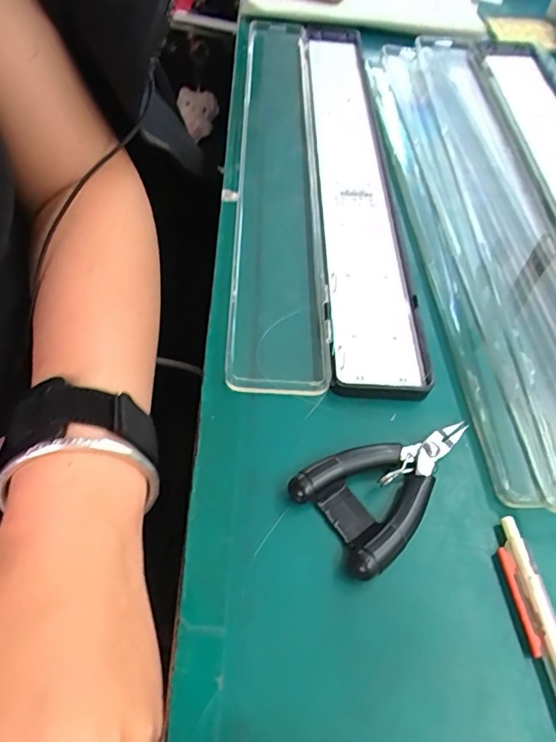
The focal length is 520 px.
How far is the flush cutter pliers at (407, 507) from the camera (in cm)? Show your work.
Opposite edges: (332, 529), (468, 426)
True size across the line of sight: about 8.0 cm
Size in pixels = sqrt((468 - 332)^2 + (529 - 426)^2) = 171 px
Distance = focal length * true size / size in pixels = 520 * 8.0 / 171 = 24.3 cm
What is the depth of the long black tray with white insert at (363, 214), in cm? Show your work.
Opposite edges: (353, 41), (384, 392)
True size across the line of sight: about 26.3 cm
Size in pixels = sqrt((384 - 353)^2 + (392 - 41)^2) = 352 px
Distance = focal length * true size / size in pixels = 520 * 26.3 / 352 = 38.9 cm
